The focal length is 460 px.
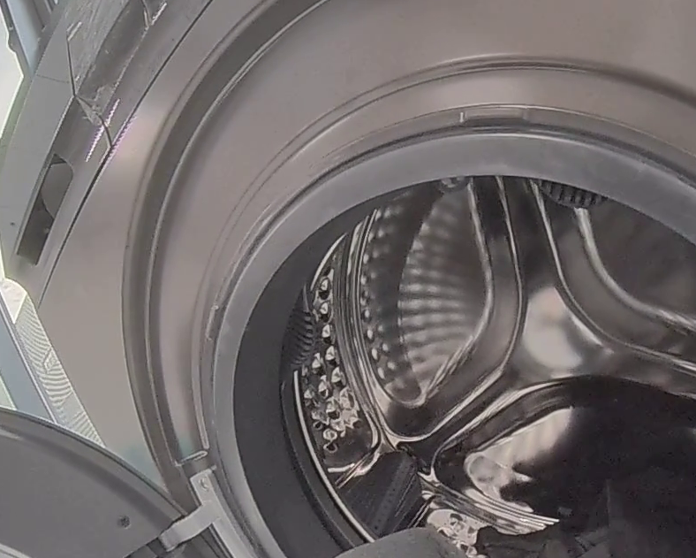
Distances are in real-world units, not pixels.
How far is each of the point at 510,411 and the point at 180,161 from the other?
0.393 meters

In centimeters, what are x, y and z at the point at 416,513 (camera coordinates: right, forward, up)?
(8.2, 49.1, -27.4)

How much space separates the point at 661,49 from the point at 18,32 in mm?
2142

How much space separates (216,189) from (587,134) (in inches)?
6.50

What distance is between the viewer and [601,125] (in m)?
0.133

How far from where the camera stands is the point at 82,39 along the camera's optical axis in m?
0.241

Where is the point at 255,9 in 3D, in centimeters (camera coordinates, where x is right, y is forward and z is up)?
(-3.8, 18.3, 11.3)

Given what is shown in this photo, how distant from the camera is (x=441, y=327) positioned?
19.63 inches

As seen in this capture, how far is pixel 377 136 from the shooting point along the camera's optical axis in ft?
0.571

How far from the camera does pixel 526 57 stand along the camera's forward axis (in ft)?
0.475

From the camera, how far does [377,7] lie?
166mm

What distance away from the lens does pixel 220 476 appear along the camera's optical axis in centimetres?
27.5

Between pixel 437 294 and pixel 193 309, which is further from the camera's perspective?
pixel 437 294

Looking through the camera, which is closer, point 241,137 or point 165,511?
point 241,137

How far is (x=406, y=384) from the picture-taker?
0.535 meters

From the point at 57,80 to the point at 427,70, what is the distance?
0.236m

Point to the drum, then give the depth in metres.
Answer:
[507, 301], 0.437 metres

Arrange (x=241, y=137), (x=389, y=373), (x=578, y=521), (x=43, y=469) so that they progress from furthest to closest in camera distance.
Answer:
1. (x=389, y=373)
2. (x=578, y=521)
3. (x=43, y=469)
4. (x=241, y=137)
